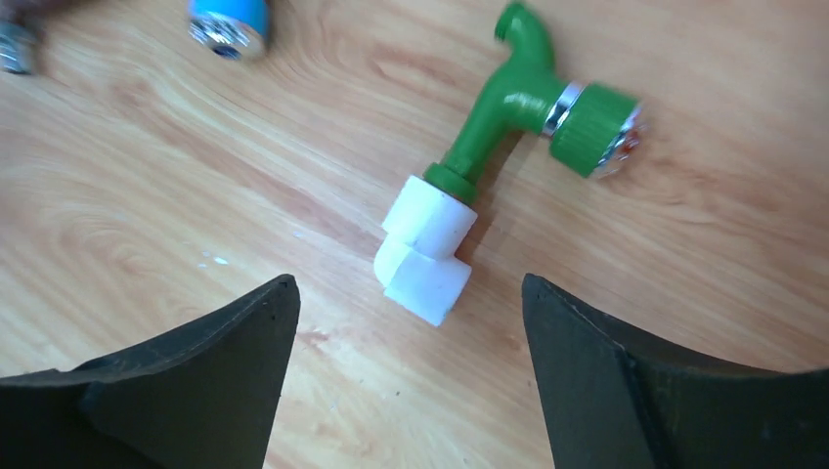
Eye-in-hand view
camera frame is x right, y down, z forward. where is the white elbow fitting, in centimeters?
(0.5, 1.9, 19.3)

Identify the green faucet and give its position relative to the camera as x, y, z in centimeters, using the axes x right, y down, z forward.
(7.3, -4.8, 17.4)

